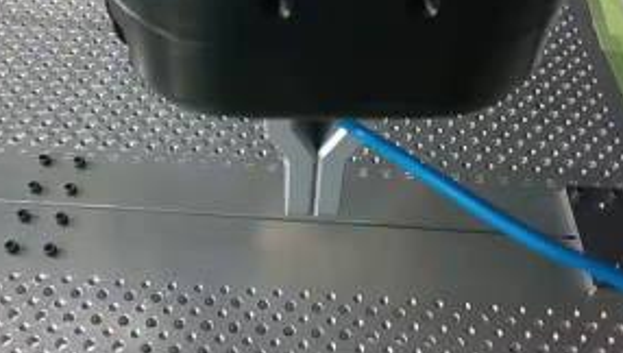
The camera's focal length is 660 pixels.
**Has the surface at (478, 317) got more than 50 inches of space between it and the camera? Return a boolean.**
False

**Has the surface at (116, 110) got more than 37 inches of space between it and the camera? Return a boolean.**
False

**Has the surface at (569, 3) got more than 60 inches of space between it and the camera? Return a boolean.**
False

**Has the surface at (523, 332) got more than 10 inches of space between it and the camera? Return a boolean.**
True

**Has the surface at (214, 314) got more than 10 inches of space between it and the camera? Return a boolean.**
True

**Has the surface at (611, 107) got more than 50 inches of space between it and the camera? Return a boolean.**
False

